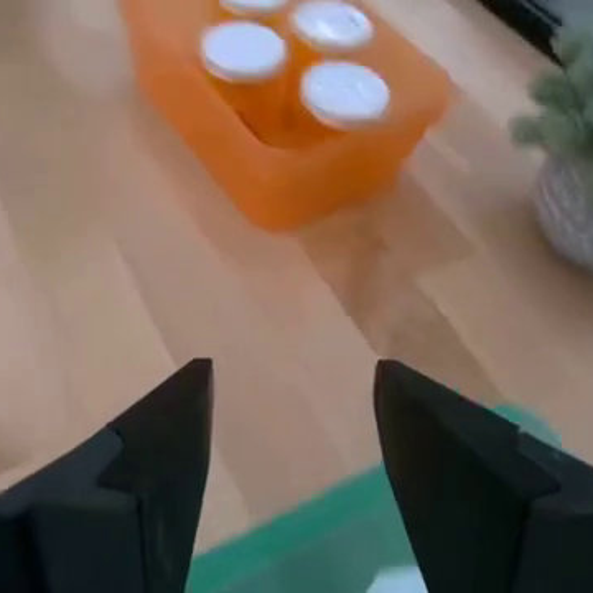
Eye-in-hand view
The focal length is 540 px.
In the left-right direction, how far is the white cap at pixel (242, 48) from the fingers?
0.012 metres left
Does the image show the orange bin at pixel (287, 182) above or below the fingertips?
above
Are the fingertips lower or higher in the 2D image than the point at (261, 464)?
higher
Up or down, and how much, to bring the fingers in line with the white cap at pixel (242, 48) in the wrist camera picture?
0.081 metres up
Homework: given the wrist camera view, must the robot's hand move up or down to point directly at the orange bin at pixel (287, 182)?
up
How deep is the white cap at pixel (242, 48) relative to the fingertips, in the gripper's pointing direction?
0.228 metres
